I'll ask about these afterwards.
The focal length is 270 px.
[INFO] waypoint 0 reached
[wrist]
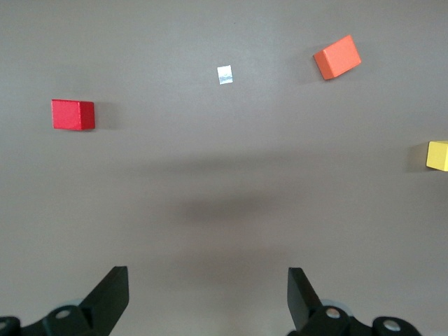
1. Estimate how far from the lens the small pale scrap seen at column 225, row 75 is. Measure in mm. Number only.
488
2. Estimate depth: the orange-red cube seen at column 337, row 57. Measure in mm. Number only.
440
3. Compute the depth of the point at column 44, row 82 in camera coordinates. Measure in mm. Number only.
490
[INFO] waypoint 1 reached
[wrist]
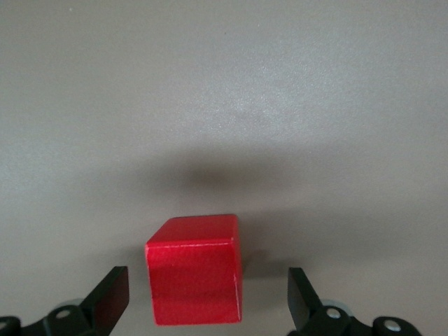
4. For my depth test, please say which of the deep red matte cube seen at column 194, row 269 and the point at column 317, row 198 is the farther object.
point at column 317, row 198
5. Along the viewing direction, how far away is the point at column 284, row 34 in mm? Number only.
174
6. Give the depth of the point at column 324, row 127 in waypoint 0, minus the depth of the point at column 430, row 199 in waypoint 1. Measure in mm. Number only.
330
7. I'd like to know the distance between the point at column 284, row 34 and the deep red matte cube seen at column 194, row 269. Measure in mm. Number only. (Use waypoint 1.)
154
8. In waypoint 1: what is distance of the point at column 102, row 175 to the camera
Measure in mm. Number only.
193
